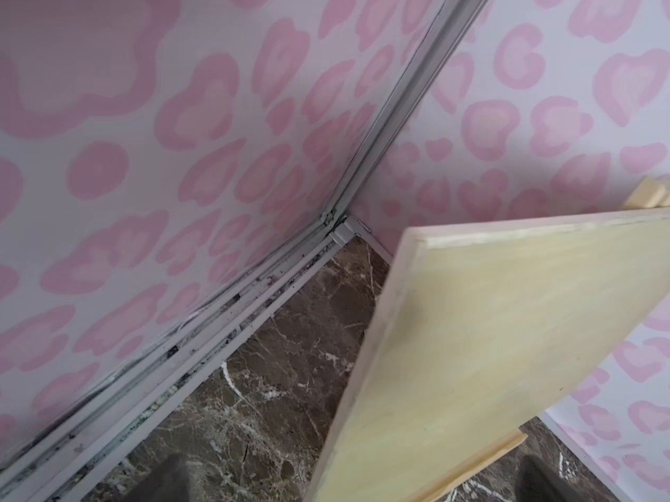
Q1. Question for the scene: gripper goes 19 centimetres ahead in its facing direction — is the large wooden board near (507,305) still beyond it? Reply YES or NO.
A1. NO.

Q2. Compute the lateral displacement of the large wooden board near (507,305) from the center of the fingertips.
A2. 7.7 centimetres right.

